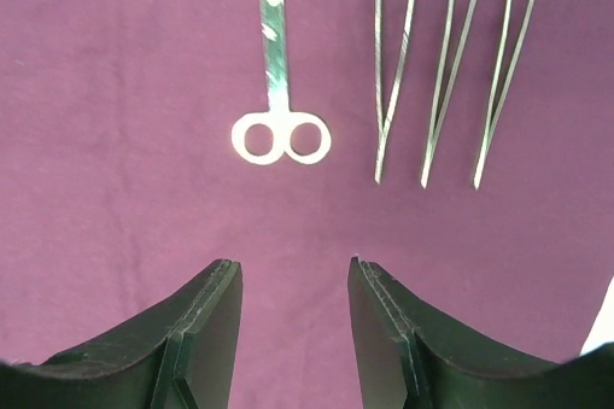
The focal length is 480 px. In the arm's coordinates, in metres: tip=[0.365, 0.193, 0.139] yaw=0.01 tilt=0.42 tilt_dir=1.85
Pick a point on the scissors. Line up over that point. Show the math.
Scissors: at (280, 118)
Going straight down, the gripper lands at: (317, 136)
Gap right in the picture ≈ -0.021 m
Gap up in the picture ≈ 0.009 m
Picture right, in the arm's axes = (cos(yaw), sin(yaw)) = (cos(0.01), sin(0.01)) = (1.000, 0.010)
Picture up, in the arm's axes = (-sin(yaw), cos(yaw)) = (-0.010, 1.000)
Move = gap right × picture right + gap up × picture up = -0.021 × (1.000, 0.010) + 0.009 × (-0.010, 1.000) = (-0.021, 0.009) m
Target = tip + move = (0.365, 0.193) + (-0.021, 0.009) = (0.344, 0.202) m
Length of the move = √((-0.021)² + 0.009²) = 0.023 m
Lined up before the move (within 0.02 m)? 0.023 ≥ 0.02, so no
